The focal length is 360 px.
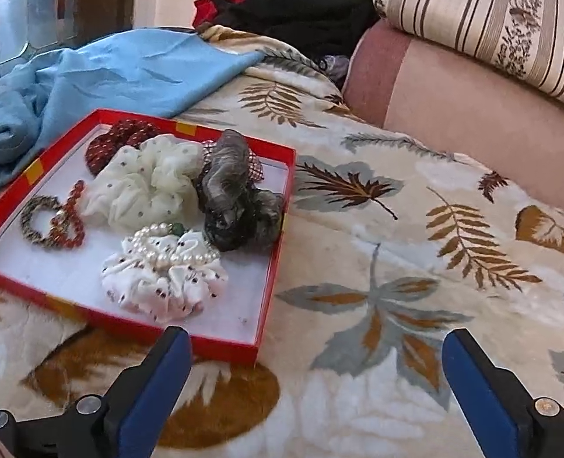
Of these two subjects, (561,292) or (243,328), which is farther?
(561,292)

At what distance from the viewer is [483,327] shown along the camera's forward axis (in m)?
0.290

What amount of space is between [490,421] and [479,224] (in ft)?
1.323

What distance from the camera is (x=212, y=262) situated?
262mm

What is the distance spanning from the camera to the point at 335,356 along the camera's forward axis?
0.825ft

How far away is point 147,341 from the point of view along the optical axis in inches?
8.84

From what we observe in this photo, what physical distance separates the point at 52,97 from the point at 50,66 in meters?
0.298

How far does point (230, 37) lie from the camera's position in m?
0.704

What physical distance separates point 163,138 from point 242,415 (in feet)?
0.882

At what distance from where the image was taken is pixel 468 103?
55.3 centimetres

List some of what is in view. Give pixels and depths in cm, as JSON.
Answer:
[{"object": "leaf-print blanket", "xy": [440, 297], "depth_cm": 31.2}]

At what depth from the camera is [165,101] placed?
1.609ft

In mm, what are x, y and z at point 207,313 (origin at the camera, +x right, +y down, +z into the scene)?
(-56, 62, 257)

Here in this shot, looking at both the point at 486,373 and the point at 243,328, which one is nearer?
the point at 486,373

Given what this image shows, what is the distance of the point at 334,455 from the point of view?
191 millimetres

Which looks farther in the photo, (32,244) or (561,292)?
(561,292)

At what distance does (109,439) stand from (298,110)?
57.0 cm

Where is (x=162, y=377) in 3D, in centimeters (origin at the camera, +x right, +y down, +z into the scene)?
(-3.5, 4.1, 9.2)
